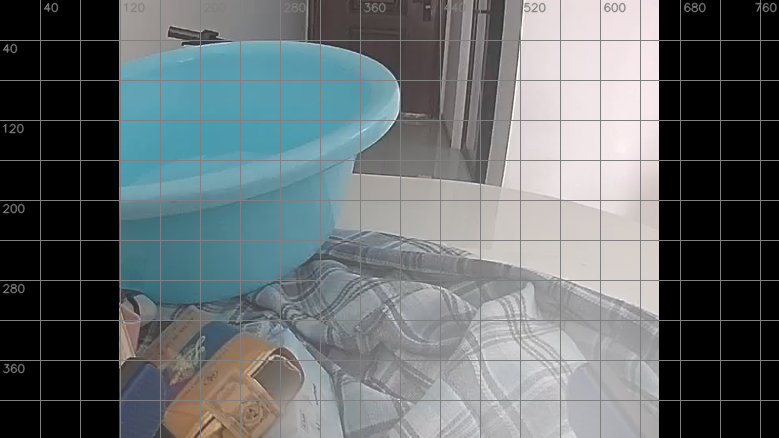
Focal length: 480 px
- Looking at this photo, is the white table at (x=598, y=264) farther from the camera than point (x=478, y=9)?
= Nope
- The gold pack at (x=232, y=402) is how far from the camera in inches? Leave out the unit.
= 6.0
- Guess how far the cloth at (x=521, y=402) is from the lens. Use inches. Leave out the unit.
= 8.3
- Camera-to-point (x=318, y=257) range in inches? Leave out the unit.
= 14.2
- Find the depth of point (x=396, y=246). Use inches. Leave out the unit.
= 14.4
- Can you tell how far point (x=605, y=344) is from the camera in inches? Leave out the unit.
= 10.3
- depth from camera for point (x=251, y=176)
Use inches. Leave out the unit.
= 8.6
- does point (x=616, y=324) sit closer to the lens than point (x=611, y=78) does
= Yep
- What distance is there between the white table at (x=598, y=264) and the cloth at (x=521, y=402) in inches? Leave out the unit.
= 9.6
